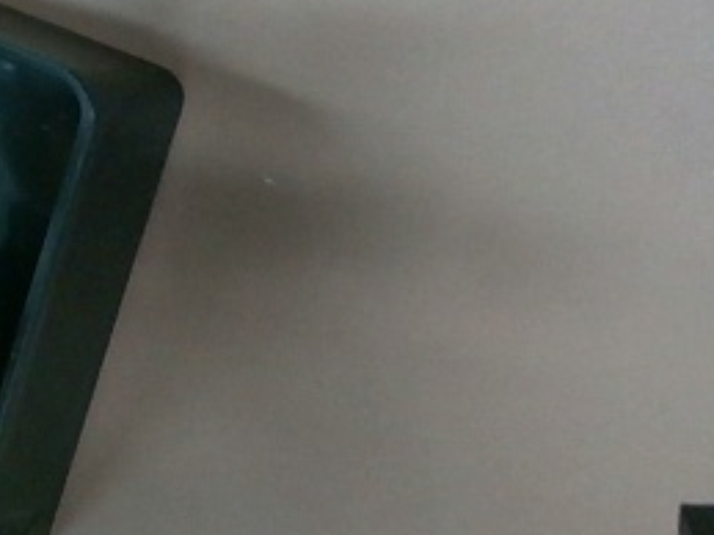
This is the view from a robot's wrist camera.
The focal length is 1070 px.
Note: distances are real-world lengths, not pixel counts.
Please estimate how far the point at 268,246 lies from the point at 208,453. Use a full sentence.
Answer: The point at 208,453 lies at a distance from the point at 268,246 of about 0.091 m.
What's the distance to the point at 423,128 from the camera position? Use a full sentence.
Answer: The point at 423,128 sits 0.396 m from the camera.
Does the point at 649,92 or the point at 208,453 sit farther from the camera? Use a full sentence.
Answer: Measured from the camera, the farther of the point at 649,92 and the point at 208,453 is the point at 208,453.
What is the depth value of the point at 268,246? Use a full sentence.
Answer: The point at 268,246 sits 0.422 m from the camera.
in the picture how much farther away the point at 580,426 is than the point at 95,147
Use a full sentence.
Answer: The difference in camera distance, the point at 580,426 minus the point at 95,147, is 0.075 m.
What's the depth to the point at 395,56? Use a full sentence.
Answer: The distance between the lens and the point at 395,56 is 0.392 m.
